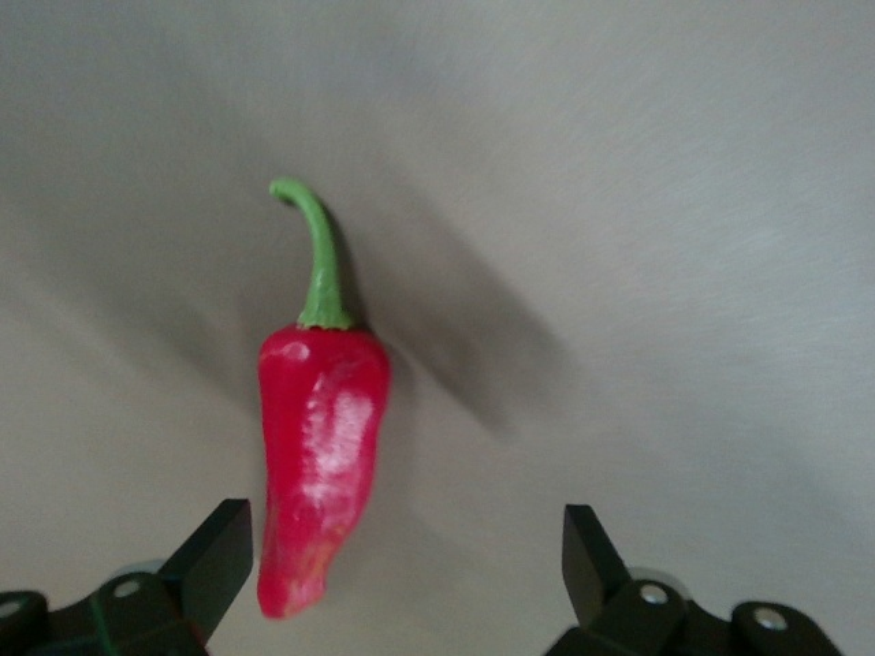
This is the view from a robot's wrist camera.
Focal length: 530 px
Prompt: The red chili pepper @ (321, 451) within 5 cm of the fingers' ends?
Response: yep

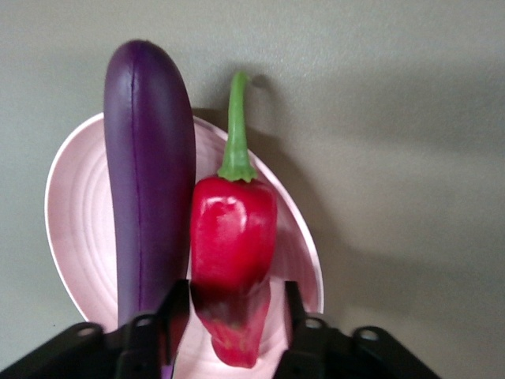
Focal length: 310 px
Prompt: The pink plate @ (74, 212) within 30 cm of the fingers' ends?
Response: yep

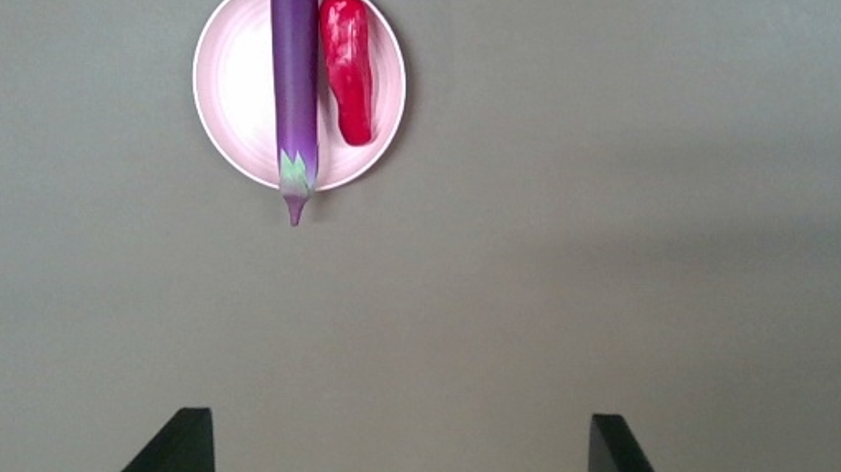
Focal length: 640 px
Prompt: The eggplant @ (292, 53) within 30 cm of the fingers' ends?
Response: nope

